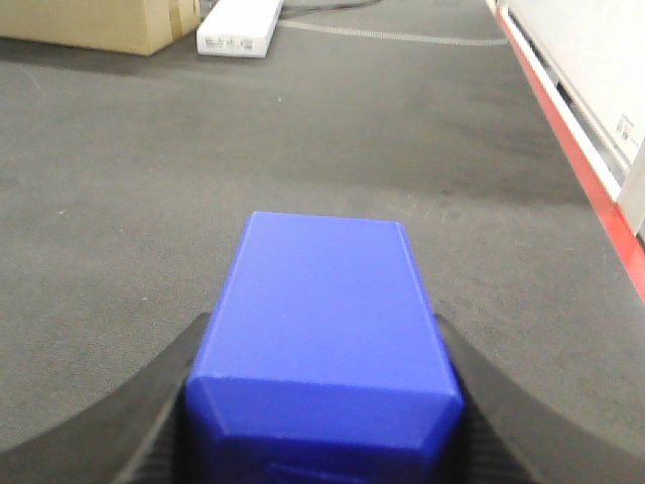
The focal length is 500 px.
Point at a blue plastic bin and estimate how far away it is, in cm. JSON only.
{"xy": [320, 382], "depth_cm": 8.6}
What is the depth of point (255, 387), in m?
0.087
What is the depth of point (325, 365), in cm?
9.0
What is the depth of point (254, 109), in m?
0.832
